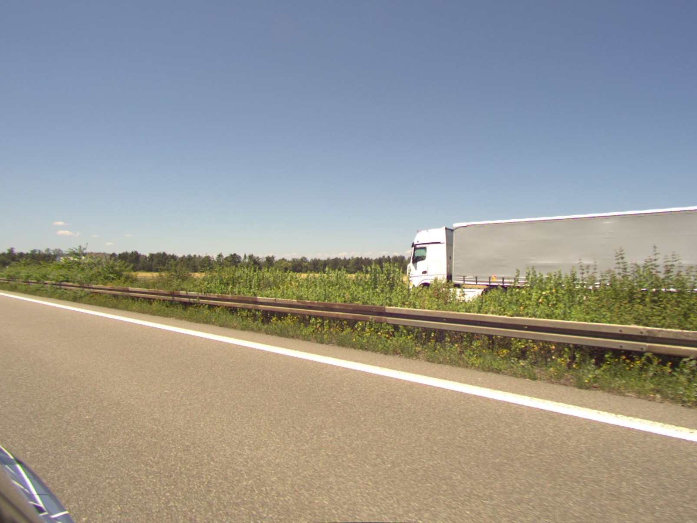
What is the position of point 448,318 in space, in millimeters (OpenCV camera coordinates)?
(1600, 887, 6900)

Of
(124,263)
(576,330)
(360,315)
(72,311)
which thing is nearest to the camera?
(576,330)

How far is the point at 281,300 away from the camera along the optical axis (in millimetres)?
9952

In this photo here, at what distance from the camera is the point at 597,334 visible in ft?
17.7

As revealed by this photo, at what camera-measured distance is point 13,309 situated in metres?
16.6

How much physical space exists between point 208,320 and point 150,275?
6688mm

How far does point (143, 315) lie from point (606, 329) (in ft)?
41.8

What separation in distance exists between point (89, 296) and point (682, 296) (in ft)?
67.0

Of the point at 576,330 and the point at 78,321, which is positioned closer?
the point at 576,330

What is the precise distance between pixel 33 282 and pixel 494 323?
1139 inches

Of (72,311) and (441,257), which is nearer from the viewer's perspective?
(72,311)

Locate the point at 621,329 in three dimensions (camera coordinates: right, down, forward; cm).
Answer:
(332, 81, 514)

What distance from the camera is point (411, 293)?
898 centimetres

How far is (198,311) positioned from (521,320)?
9.13 meters

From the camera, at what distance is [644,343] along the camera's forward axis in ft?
16.6

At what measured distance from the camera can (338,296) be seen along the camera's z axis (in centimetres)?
884

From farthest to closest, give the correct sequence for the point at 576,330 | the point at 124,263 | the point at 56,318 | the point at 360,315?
the point at 124,263, the point at 56,318, the point at 360,315, the point at 576,330

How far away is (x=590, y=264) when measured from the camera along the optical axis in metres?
7.60

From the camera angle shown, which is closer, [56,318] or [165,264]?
[56,318]

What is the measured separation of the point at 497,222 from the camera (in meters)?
19.4

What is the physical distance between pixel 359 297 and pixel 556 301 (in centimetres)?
475

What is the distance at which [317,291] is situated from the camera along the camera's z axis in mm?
10596

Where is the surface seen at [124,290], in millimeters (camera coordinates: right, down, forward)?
(-8098, 1006, 16217)
